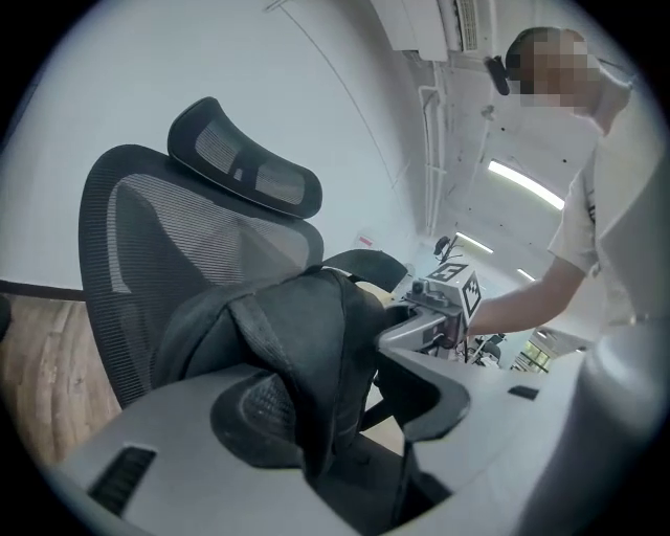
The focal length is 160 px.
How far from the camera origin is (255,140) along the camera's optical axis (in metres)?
0.769

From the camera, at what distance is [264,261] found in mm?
338

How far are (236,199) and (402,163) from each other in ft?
9.182

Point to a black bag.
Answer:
[305,336]

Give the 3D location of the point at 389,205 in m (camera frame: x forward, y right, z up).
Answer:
(2.609, 0.927, 1.141)

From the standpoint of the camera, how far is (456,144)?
2.136m

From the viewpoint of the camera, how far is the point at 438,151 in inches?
68.80

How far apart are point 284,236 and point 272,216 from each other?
0.057 m

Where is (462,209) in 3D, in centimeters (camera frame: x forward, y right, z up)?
(376.2, 364.3, 176.5)

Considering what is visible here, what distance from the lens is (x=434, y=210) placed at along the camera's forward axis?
11.236ft

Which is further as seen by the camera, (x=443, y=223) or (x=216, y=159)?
(x=443, y=223)

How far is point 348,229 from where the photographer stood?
2.081 m

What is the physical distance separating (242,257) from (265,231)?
0.252 feet

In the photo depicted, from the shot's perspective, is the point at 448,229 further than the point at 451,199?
Yes

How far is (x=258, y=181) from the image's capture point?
0.988ft

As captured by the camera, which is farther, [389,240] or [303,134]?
[389,240]

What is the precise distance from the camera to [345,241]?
7.160 feet

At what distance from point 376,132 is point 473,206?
3.771m
